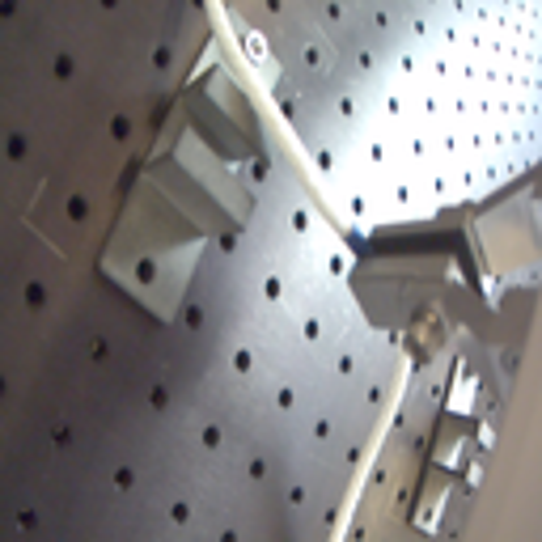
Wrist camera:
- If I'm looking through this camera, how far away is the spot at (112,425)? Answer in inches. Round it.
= 5
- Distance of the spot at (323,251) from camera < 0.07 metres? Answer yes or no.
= no
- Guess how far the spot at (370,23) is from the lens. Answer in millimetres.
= 200
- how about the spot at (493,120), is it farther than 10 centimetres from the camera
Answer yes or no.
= yes
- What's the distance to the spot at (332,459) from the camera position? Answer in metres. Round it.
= 0.19
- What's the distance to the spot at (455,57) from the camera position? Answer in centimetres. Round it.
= 24
